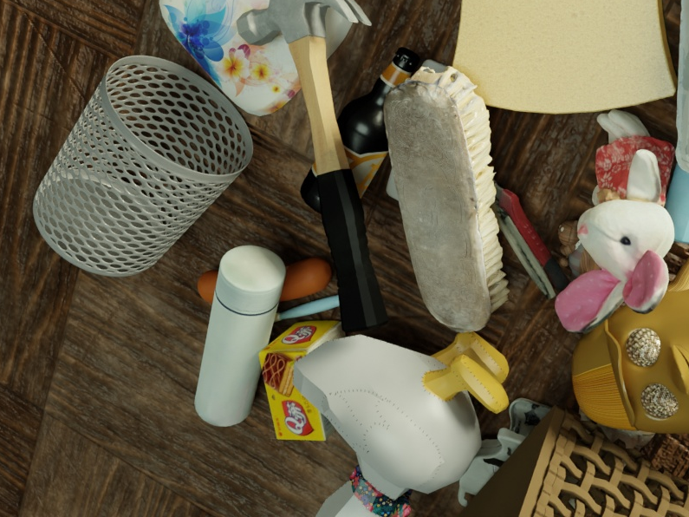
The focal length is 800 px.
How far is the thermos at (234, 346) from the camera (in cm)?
85.5
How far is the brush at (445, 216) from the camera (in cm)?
73.2
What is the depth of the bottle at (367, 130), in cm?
78.1
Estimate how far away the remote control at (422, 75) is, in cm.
78.7
